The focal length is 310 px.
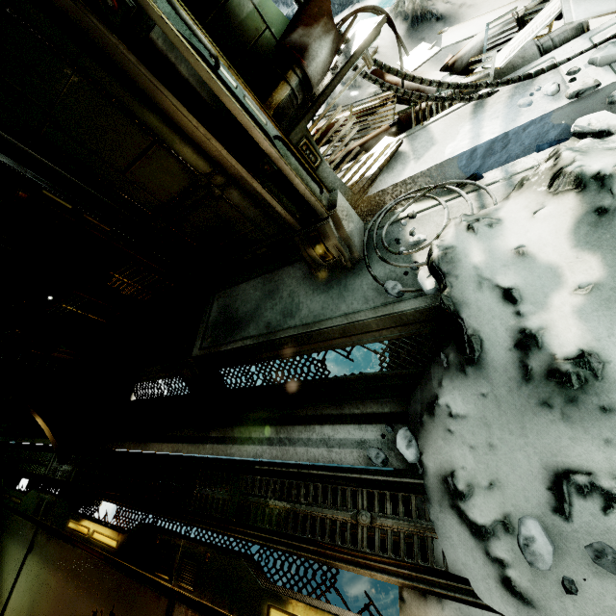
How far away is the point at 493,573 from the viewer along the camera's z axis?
150cm

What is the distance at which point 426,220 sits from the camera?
2201 millimetres

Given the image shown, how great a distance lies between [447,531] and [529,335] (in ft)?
3.81

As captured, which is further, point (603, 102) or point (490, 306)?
point (603, 102)

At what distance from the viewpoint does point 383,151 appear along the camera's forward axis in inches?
104

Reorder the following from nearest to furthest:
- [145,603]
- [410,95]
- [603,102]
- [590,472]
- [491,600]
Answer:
[590,472] < [491,600] < [603,102] < [410,95] < [145,603]

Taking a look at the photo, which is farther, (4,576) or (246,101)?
(4,576)

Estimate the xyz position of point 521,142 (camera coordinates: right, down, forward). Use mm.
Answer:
(1395, -1080, 2016)

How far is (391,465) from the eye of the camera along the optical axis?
206 centimetres

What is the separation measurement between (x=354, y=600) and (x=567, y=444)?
12.3 ft

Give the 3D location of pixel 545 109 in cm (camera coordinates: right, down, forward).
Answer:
(156, -130, 202)

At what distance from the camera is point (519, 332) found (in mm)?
1530

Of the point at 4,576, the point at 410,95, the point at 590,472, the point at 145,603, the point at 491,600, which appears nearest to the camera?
the point at 590,472

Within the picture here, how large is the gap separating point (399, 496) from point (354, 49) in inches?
115

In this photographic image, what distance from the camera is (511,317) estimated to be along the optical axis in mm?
1570

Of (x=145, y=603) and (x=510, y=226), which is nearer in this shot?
(x=510, y=226)

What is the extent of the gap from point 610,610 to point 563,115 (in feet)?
8.40

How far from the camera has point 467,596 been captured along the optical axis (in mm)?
1547

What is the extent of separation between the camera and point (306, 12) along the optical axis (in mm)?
1926

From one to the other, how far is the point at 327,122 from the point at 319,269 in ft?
3.58

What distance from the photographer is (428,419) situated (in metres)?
1.93

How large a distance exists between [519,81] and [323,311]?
2168 mm

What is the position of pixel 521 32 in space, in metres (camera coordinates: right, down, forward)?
(1.66, -2.14, 2.39)
